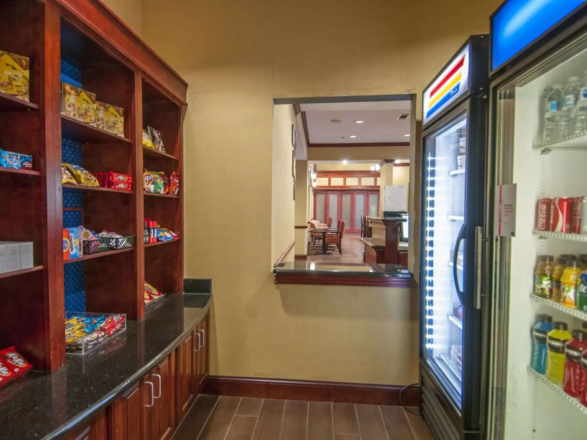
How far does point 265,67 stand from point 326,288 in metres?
1.80

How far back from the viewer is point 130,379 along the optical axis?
127 centimetres

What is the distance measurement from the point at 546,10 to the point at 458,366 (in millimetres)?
1889

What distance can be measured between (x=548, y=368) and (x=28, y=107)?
100.0 inches

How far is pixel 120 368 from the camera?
1.33 meters

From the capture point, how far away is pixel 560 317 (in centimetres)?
151

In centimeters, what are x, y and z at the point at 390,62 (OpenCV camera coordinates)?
(74, -119, 235)

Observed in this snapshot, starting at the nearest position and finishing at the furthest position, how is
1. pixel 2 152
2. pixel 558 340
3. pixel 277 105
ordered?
pixel 2 152, pixel 558 340, pixel 277 105

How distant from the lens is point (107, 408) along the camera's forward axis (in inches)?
49.3

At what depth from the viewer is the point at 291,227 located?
178 inches

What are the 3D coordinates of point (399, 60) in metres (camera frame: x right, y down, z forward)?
(0.80, -1.21, 2.35)

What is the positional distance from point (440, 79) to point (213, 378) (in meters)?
2.69

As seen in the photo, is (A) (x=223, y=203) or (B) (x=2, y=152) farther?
(A) (x=223, y=203)

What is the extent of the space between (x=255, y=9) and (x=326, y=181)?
511 inches

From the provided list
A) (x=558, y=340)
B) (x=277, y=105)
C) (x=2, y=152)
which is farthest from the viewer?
(x=277, y=105)

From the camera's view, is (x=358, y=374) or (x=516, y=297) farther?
(x=358, y=374)

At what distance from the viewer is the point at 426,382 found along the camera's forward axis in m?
2.14

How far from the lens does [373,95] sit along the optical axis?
2376 millimetres

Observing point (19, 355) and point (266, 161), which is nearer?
point (19, 355)

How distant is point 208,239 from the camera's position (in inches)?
97.8

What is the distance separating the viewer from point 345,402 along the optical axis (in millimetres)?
2431

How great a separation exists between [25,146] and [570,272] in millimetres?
2365

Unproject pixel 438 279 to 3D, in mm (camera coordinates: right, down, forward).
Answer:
(1019, 417, 2193)
